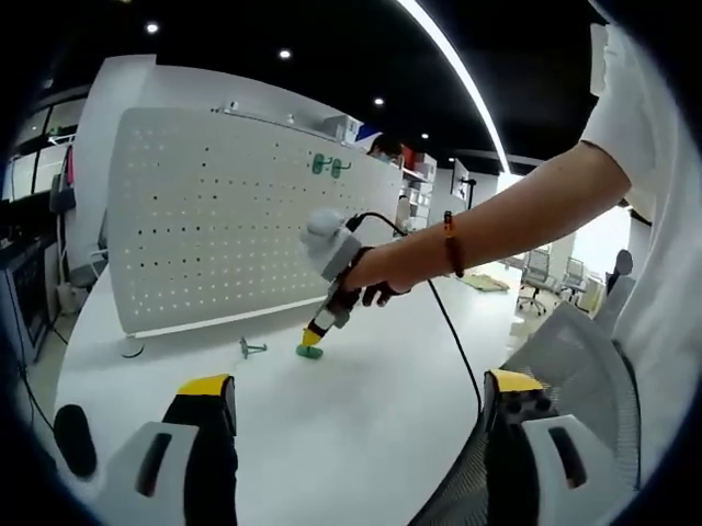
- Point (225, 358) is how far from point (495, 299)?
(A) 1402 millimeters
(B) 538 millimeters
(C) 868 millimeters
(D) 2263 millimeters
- (C)
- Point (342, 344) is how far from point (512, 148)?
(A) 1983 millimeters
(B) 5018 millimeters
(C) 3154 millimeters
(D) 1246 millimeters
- (B)
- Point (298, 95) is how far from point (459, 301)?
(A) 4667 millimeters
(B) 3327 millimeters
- (B)
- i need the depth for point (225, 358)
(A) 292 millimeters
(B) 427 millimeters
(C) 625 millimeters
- (A)
